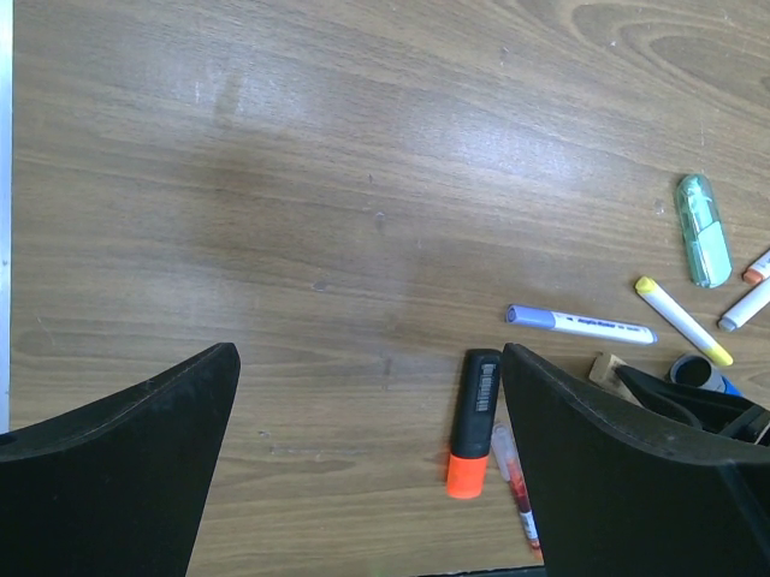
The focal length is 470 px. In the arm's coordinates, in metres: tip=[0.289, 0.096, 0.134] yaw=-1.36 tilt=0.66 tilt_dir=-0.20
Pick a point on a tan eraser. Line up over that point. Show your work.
Tan eraser: pixel (603, 375)
Going straight down, the gripper lands at: (312, 271)
Error right in the picture ≈ 0.197 m
Error up in the picture ≈ -0.087 m
Picture right, in the arm's axes = (cos(yaw), sin(yaw)) = (cos(-1.36), sin(-1.36)) = (0.209, -0.978)
Picture up, in the arm's axes = (-sin(yaw), cos(yaw)) = (0.978, 0.209)
Move = error right * picture right + error up * picture up = 0.197 * (0.209, -0.978) + (-0.087) * (0.978, 0.209) = (-0.044, -0.211) m
Target = tip + move = (0.289, 0.096) + (-0.044, -0.211) = (0.245, -0.115) m
Length of the move = sqrt((-0.044)^2 + (-0.211)^2) = 0.216 m
Lined up before the move (within 0.02 m)? 0.216 >= 0.02, so no
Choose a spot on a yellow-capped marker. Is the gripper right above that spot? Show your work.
Yellow-capped marker: pixel (658, 299)
Going straight down, the gripper lands at: (312, 271)
Error right in the picture ≈ 0.238 m
Error up in the picture ≈ -0.037 m
Picture right, in the arm's axes = (cos(yaw), sin(yaw)) = (cos(-1.36), sin(-1.36)) = (0.209, -0.978)
Picture up, in the arm's axes = (-sin(yaw), cos(yaw)) = (0.978, 0.209)
Move = error right * picture right + error up * picture up = 0.238 * (0.209, -0.978) + (-0.037) * (0.978, 0.209) = (0.014, -0.240) m
Target = tip + move = (0.289, 0.096) + (0.014, -0.240) = (0.303, -0.144) m
Length of the move = sqrt(0.014^2 + (-0.240)^2) = 0.240 m
Lined up (within 0.02 m)? 0.240 >= 0.02, so no
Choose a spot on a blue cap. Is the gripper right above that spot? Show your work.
Blue cap: pixel (520, 315)
Going straight down, the gripper lands at: (312, 271)
Error right in the picture ≈ 0.127 m
Error up in the picture ≈ -0.036 m
Picture right, in the arm's axes = (cos(yaw), sin(yaw)) = (cos(-1.36), sin(-1.36)) = (0.209, -0.978)
Picture up, in the arm's axes = (-sin(yaw), cos(yaw)) = (0.978, 0.209)
Move = error right * picture right + error up * picture up = 0.127 * (0.209, -0.978) + (-0.036) * (0.978, 0.209) = (-0.009, -0.132) m
Target = tip + move = (0.289, 0.096) + (-0.009, -0.132) = (0.280, -0.036) m
Length of the move = sqrt((-0.009)^2 + (-0.132)^2) = 0.132 m
Lined up (within 0.02 m)? 0.132 >= 0.02, so no
